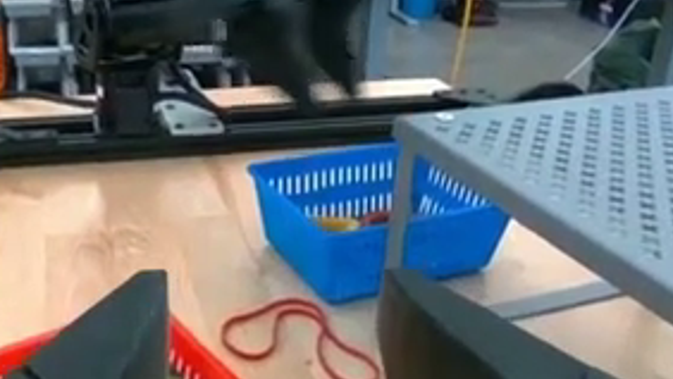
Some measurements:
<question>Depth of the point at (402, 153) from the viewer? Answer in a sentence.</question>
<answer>The depth is 41.1 cm.</answer>
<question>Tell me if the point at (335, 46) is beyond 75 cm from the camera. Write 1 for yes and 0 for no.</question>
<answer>0</answer>
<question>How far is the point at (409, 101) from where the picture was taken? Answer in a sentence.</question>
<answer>The depth is 80.6 cm.</answer>
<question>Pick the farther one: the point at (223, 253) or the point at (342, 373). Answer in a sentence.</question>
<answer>It would be the point at (223, 253).</answer>
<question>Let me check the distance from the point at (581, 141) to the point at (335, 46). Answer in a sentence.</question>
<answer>They're about 18.5 cm apart.</answer>
